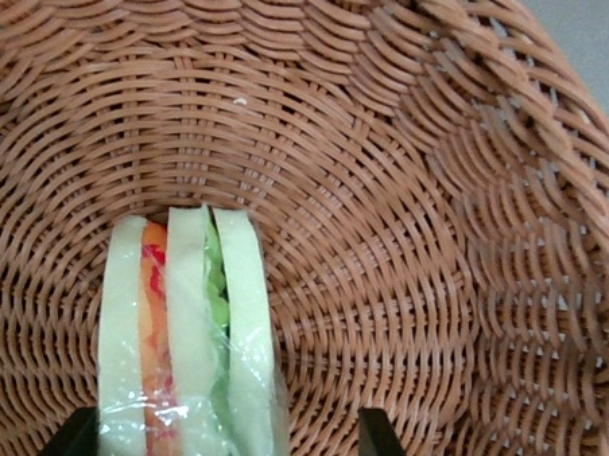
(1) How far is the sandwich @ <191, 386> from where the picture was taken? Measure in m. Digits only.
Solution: 0.137
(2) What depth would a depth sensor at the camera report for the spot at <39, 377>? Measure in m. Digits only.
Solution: 0.198
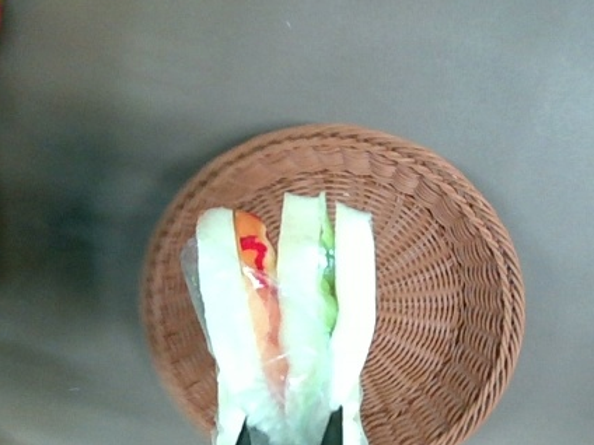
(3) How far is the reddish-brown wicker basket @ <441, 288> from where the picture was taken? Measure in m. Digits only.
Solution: 0.434
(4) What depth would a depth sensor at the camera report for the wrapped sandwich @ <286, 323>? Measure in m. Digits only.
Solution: 0.146
